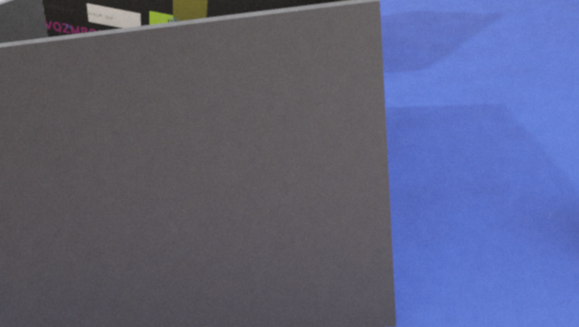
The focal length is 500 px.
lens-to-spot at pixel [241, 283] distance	32.8 cm
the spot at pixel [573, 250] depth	38.1 cm
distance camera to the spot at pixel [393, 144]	57.9 cm
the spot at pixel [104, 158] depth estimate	28.7 cm
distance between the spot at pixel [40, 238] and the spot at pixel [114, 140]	9.1 cm
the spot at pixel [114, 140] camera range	28.1 cm
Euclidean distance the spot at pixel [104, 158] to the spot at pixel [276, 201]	10.1 cm
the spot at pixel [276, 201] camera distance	29.6 cm
